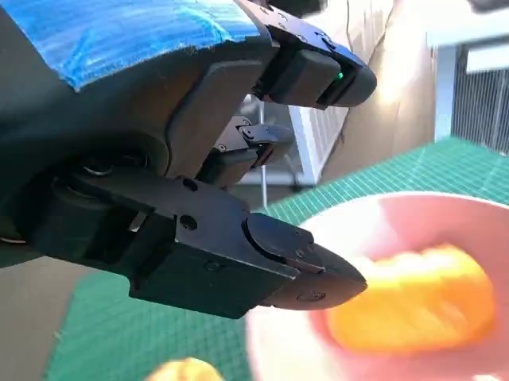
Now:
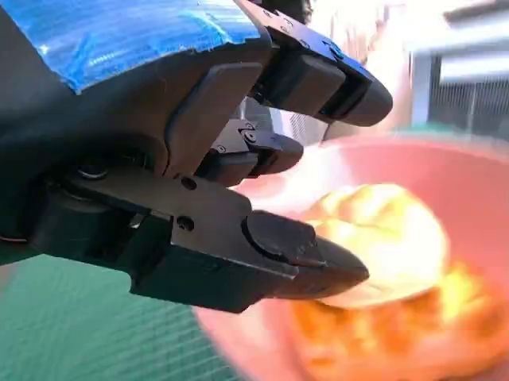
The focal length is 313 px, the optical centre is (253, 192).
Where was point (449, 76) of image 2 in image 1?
[476, 68]
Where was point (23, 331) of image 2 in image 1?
[94, 363]
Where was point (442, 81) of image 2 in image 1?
[468, 70]
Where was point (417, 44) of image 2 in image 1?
[441, 35]
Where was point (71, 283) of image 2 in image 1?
[128, 315]
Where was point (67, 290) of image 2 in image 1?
[125, 322]
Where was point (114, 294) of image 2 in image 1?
[169, 326]
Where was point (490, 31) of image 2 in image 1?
out of view
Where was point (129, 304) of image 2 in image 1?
[184, 337]
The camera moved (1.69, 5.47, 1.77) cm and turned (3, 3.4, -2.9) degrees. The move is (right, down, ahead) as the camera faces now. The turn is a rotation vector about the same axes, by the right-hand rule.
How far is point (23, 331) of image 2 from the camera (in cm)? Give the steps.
In image 1: (94, 363)
Lens distortion: small
With the camera's turn undone = (94, 363) rotated by (-3, -3.4, 2.9) degrees = (55, 382)
Disparity in y = 382 - 331 = 51 px
Pixels from centre = 382 - 192 = 190 px
Depth = (focal length * move down - pixels from centre * move ahead) / disparity = (313 * 5.47 - 190 * 1.77) / 51 = (1712.11 - 336.3) / 51 = 1375.81 / 51 = 27.0 cm
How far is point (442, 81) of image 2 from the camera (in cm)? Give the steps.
In image 1: (468, 70)
Lens distortion: small
With the camera's turn undone = (468, 70) rotated by (-3, -3.4, 2.9) degrees = (443, 103)
Disparity in y = 103 - 81 = 22 px
Pixels from centre = 103 - 192 = -89 px
Depth = (focal length * move down - pixels from centre * move ahead) / disparity = (313 * 5.47 - (-89) * 1.77) / 22 = (1712.11 - (-157.53)) / 22 = 1869.64 / 22 = 85.0 cm
